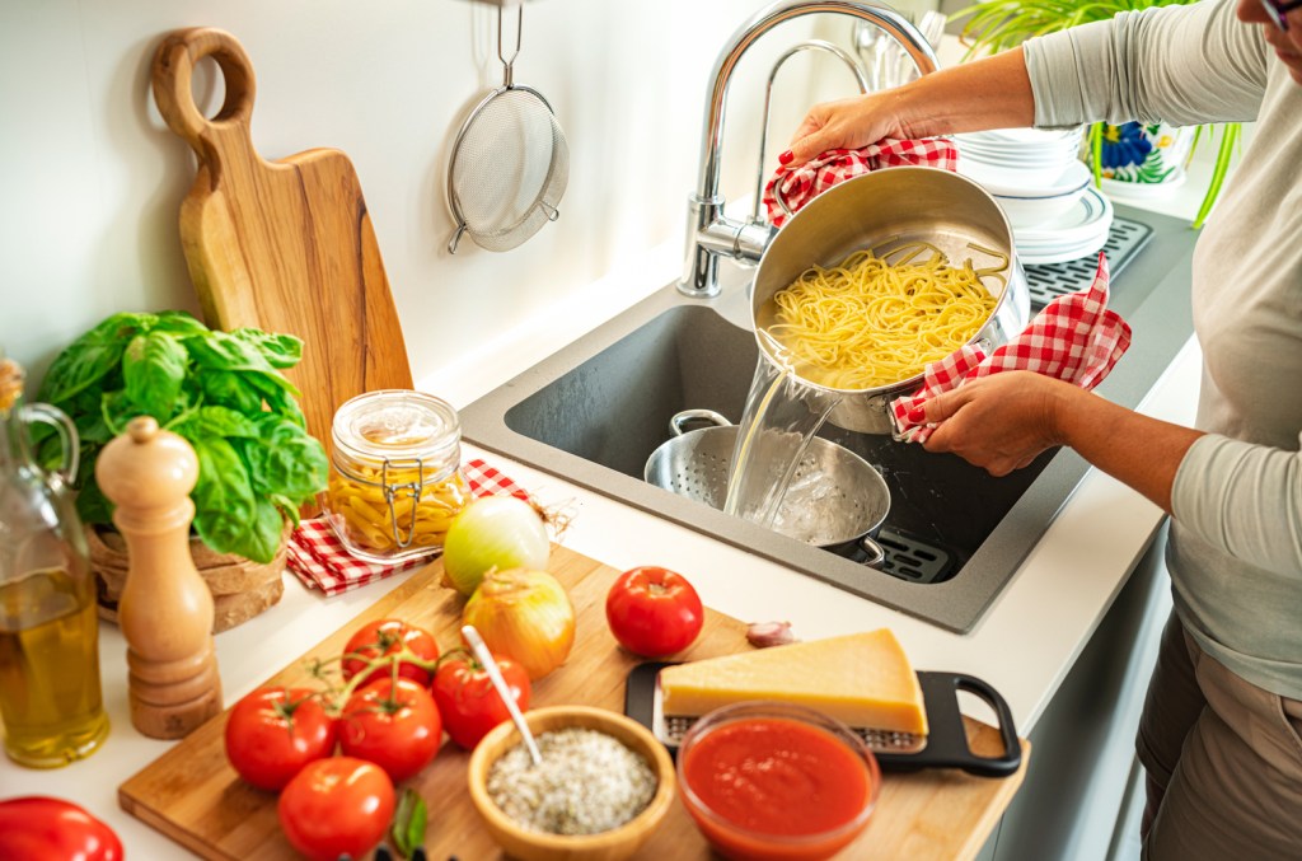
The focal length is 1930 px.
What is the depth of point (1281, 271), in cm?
132.3
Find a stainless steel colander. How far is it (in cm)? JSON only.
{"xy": [810, 497], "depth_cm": 168.3}
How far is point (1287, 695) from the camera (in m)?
1.400
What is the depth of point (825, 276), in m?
1.629
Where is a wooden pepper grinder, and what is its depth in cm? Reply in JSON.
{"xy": [160, 580], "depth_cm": 115.1}
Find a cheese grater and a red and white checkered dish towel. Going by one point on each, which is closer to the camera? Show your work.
Cheese grater: at (877, 740), depth: about 122.3 cm
Red and white checkered dish towel: at (1036, 349), depth: about 143.6 cm
Compare the depths: 122.3 < 143.6
Closer: cheese grater
